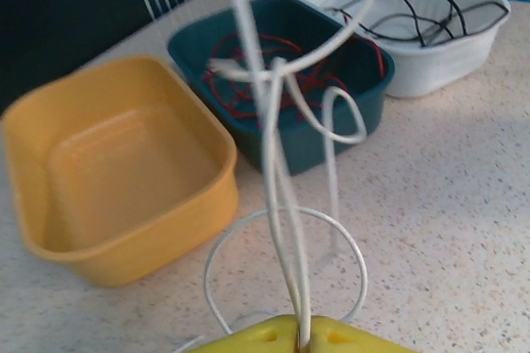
Which way — right or left — should the gripper move to back off from the teal bin at (359, 64)?
A. right
B. left

B.

Which side of the image would the white tray at (425, 69) move toward on its way to the yellow tray at (120, 159), the left or the right?
A. left
B. right

A.

If the robot picked up the white tray at (425, 69), which way would it have to carry it in the image to reach the yellow tray at (120, 159), down or up?
A. down
B. up

A.

Picture the gripper moving 80 centimetres forward the way it points: would its fingertips end up past the teal bin at (359, 64)?
A. Yes
B. No

A.

